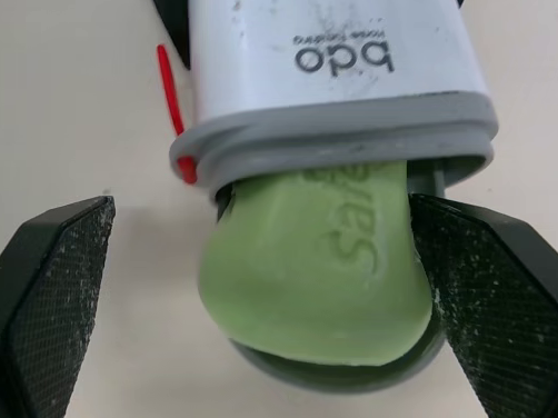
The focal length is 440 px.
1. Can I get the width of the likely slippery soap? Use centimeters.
4.4
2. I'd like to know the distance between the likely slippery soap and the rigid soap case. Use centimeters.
5.0
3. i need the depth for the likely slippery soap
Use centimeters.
8.2
